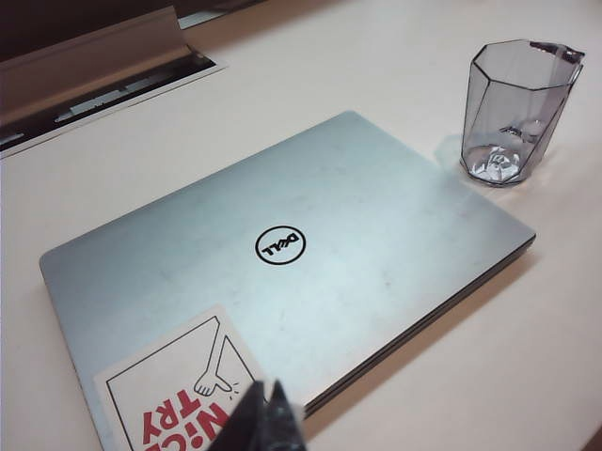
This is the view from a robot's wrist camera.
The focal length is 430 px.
farthest of pixel (90, 353) and the laptop at pixel (283, 255) - the laptop at pixel (283, 255)
camera distance pixel (192, 196) minus the cup at pixel (513, 113) - 50mm
pixel (474, 92)-pixel (71, 383) closer to camera - pixel (71, 383)
pixel (555, 259) camera range - 332mm
estimated depth of pixel (426, 218) - 344mm
sensor-to-pixel (378, 258) distance - 320mm
